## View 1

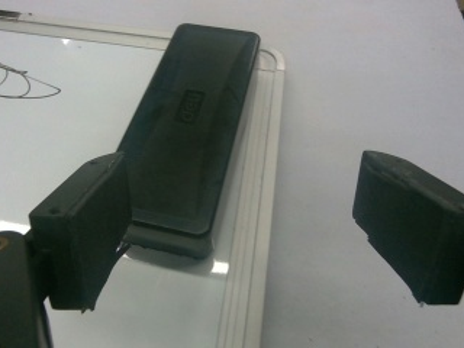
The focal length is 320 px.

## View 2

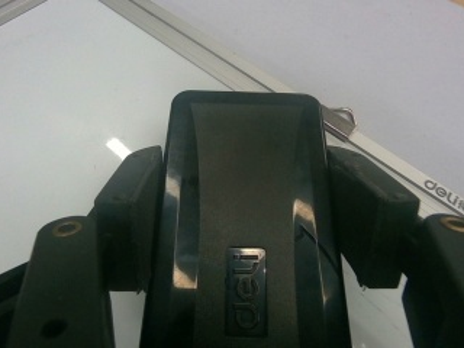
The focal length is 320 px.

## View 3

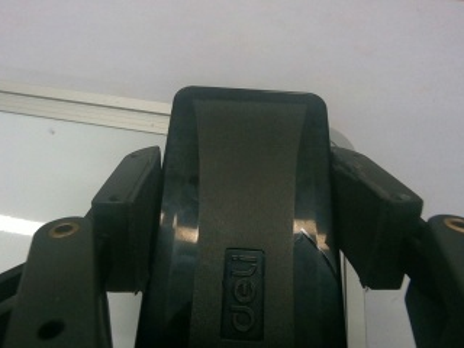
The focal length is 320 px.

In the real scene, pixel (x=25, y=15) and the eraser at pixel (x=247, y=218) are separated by 0.208 metres, point to point.
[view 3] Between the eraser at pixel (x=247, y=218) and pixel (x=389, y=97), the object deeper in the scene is pixel (x=389, y=97).
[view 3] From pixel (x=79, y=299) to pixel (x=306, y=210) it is 0.055 metres.
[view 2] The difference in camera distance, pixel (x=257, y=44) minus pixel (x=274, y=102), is 0.072 metres.
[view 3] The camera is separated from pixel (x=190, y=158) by 0.087 metres.
